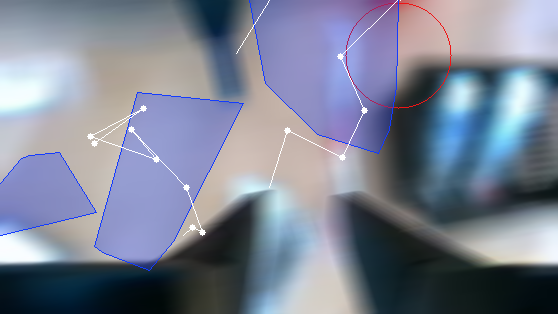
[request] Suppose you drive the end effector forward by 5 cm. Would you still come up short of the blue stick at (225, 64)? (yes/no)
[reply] yes
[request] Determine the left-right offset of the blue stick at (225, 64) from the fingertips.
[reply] left: 4.0 cm
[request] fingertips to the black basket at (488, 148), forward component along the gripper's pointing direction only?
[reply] 11.5 cm
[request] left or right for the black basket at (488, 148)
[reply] right
